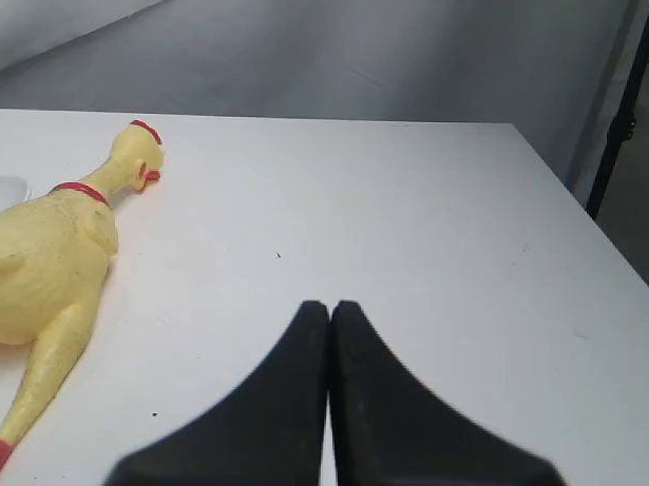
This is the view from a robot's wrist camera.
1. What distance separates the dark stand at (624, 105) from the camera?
Approx. 78.2 centimeters
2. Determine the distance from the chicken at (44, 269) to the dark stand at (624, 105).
Approx. 80.5 centimeters
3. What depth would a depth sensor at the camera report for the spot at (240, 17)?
Approx. 76.6 centimeters
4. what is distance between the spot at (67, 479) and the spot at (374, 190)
Approx. 35.3 centimeters
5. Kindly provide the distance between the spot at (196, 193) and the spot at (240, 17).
Approx. 39.2 centimeters
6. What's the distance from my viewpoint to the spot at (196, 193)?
Approx. 50.1 centimeters
